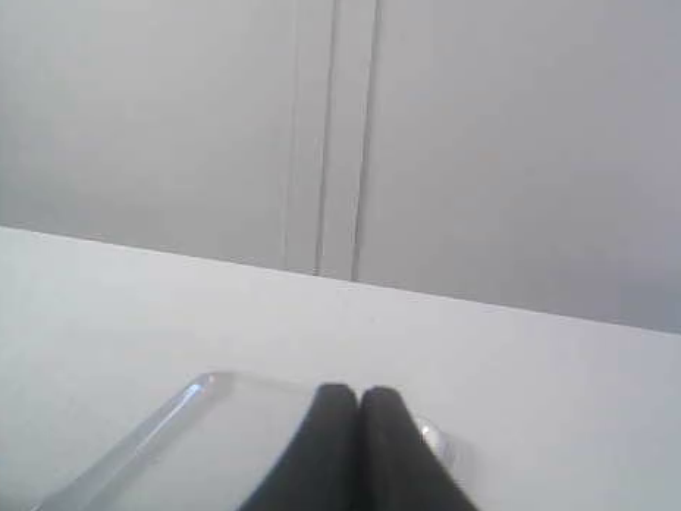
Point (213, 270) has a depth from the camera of 0.808 meters.
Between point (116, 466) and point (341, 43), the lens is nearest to point (116, 466).
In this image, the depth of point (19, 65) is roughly 1.058 meters.
